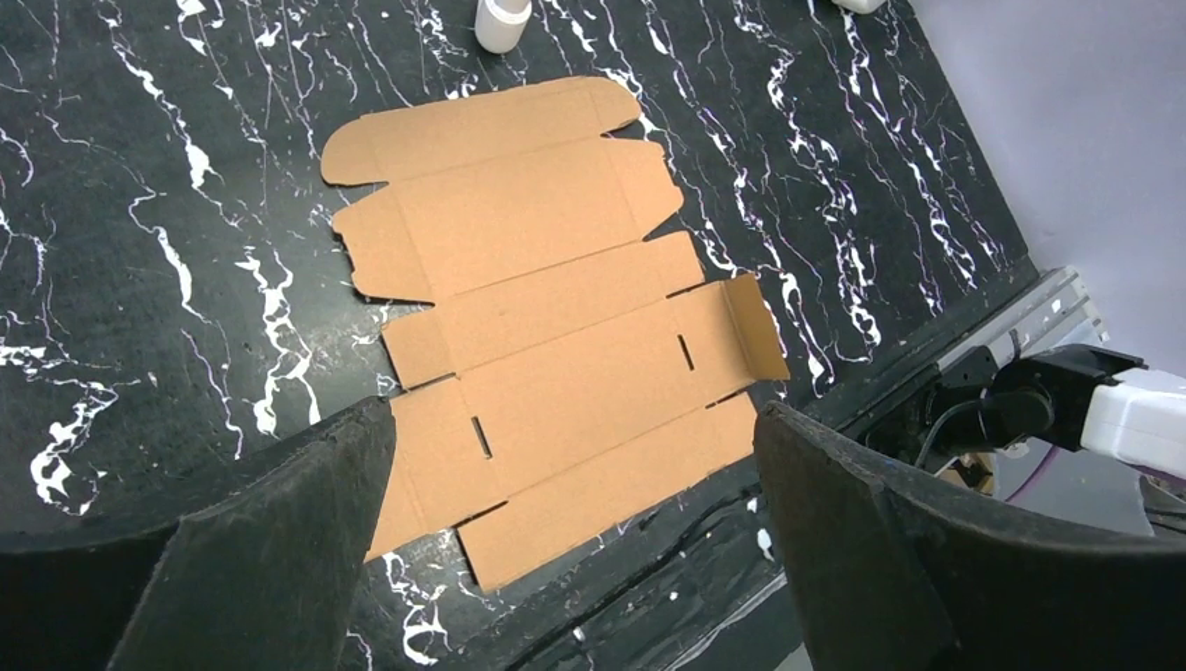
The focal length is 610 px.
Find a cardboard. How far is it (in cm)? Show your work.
Location: (574, 357)
Opposite edges: (509, 91), (590, 536)
Span in pixels = √((590 - 509)² + (536 - 91)²) = 452 px
True span ≈ 33.5 cm
Distance from the camera = focal length × true span / span in pixels = 610 × 33.5 / 452 = 45.2 cm
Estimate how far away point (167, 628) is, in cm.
6.9
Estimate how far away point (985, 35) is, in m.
0.65
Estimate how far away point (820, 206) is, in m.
0.56
